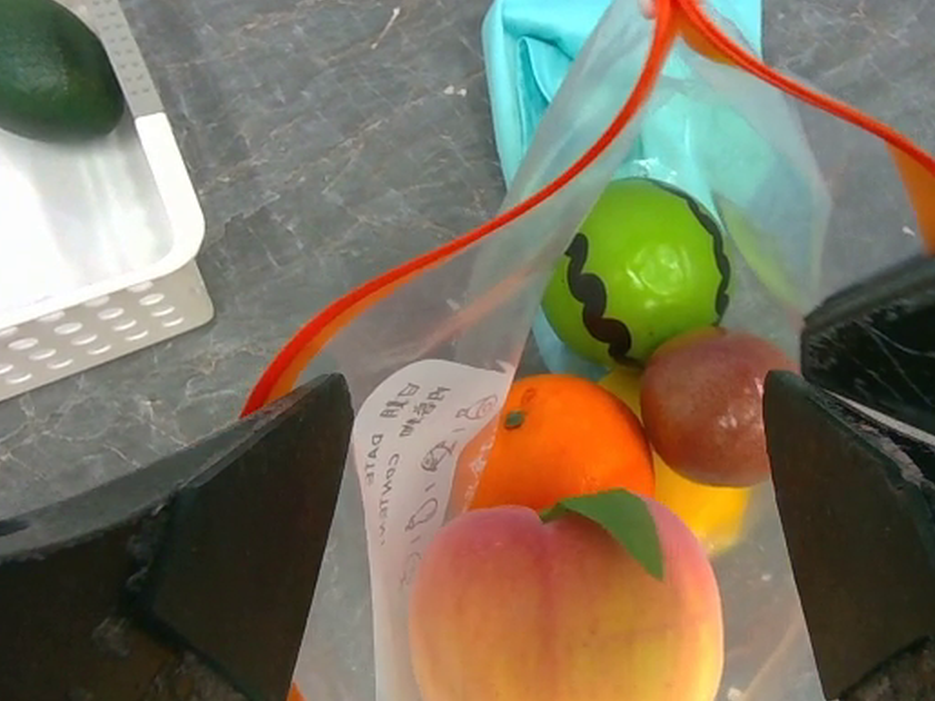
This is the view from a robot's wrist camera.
To back away from the white basket near (x=88, y=233), should the gripper move toward the left or right side of the image?
Answer: Right
Should someone behind the camera, looking the same way, grab the dark green avocado with their left or right hand to avoid reaching across their body?
Answer: Left
Put a dot at the midpoint of the peach-pink fruit near (x=543, y=632) and the dark green avocado: is the dark green avocado to the dot's right or left?
Answer: Left
Which wording, closer to or farther from, turns 'the peach-pink fruit near (x=543, y=632) is ___ the lens than the dark green avocado' into a correct statement?
Answer: Closer to
Suppose the image is mirrored top-to-bottom; is the dark green avocado then positioned higher in it than the peach-pink fruit near (x=543, y=632)?
Answer: No
With a gradient filter shading the upper part of the frame, which of the peach-pink fruit near (x=543, y=632) or the dark green avocado receives heavier shading?
Answer: The dark green avocado
